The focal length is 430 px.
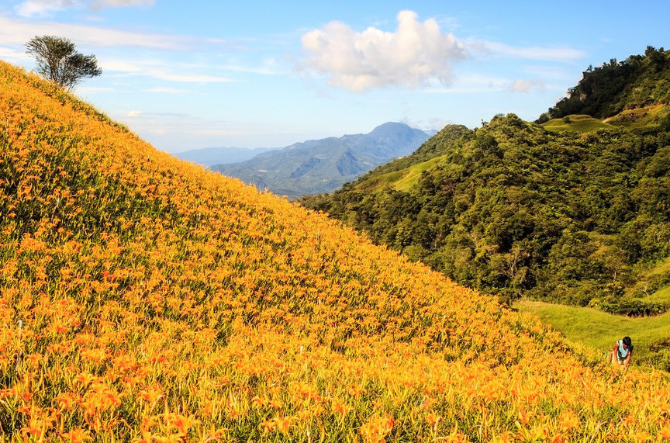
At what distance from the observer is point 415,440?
2566 millimetres

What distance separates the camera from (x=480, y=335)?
9.17 m

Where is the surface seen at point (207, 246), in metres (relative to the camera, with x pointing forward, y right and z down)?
(8.65, -2.59, 0.51)

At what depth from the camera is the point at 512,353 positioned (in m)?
8.86

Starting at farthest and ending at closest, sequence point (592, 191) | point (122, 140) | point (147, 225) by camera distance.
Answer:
point (592, 191) > point (122, 140) > point (147, 225)

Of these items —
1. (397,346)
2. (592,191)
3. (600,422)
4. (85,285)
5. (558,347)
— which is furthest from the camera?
(592,191)

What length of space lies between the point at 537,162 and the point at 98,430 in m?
82.0

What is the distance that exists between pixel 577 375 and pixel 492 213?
2432 inches

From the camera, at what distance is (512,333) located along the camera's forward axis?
9.92 metres

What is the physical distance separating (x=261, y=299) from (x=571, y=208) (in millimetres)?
66145

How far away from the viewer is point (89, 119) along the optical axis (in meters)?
14.9

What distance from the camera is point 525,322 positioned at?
37.1ft

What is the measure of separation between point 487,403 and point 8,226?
7609mm

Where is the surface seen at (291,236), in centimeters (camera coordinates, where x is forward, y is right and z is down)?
(1110, -114, 39)

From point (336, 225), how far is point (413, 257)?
46638 millimetres

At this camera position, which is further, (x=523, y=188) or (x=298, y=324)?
(x=523, y=188)

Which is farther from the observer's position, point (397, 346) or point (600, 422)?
point (397, 346)

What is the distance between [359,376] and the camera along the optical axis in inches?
149

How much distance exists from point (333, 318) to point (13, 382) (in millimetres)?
5591

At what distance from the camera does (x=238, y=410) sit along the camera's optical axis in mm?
2526

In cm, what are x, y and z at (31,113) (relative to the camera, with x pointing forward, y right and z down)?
(1141, -815, -288)

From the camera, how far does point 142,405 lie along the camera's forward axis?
8.40 feet

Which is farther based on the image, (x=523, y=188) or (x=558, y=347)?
(x=523, y=188)
